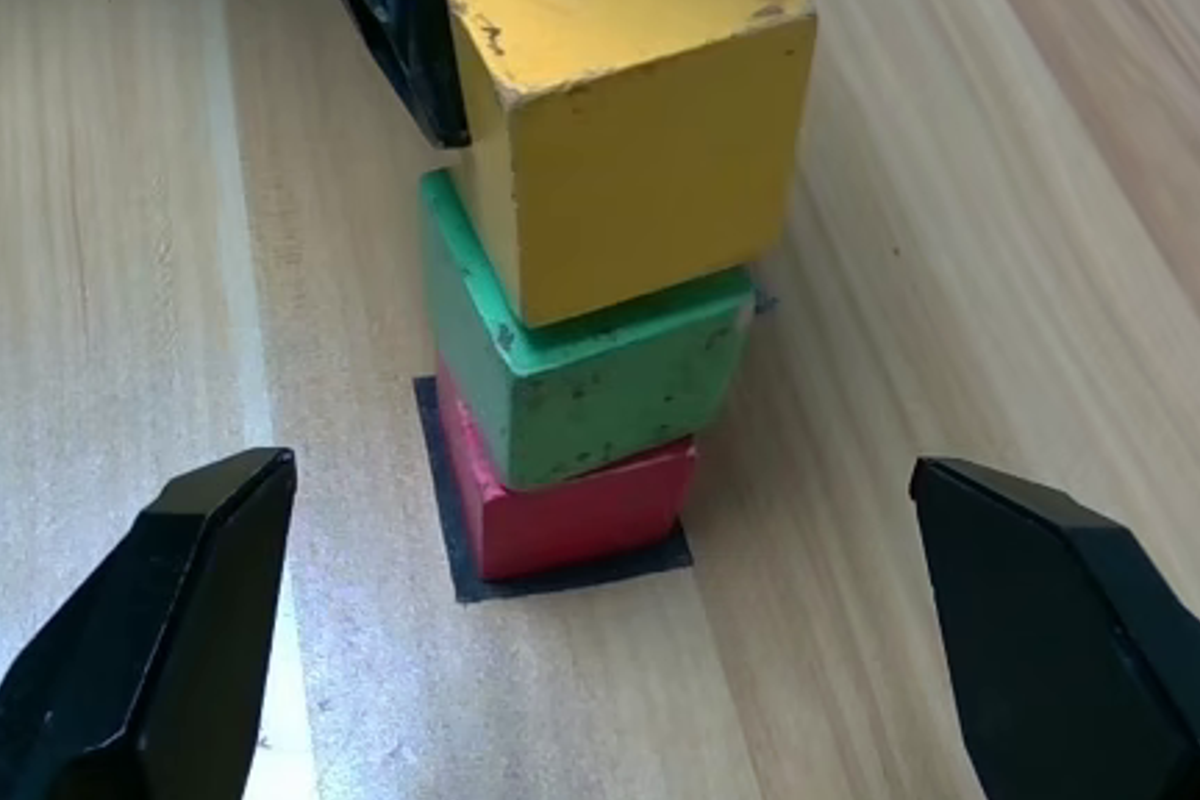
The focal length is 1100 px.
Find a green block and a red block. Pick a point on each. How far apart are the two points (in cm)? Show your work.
Green block: at (584, 370), depth: about 16.6 cm
Red block: at (579, 512), depth: about 20.8 cm
Offset across the image: about 2.4 cm
Depth offset = 20.8 - 16.6 = 4.2 cm
Total distance = sqrt(offset across the image^2 + depth offset^2) = sqrt(2.4^2 + 4.2^2) = 4.8 cm
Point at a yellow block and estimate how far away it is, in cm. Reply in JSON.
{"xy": [623, 76], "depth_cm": 12.8}
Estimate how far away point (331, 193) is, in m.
0.274
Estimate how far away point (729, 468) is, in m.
0.242
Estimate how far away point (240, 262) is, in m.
0.263
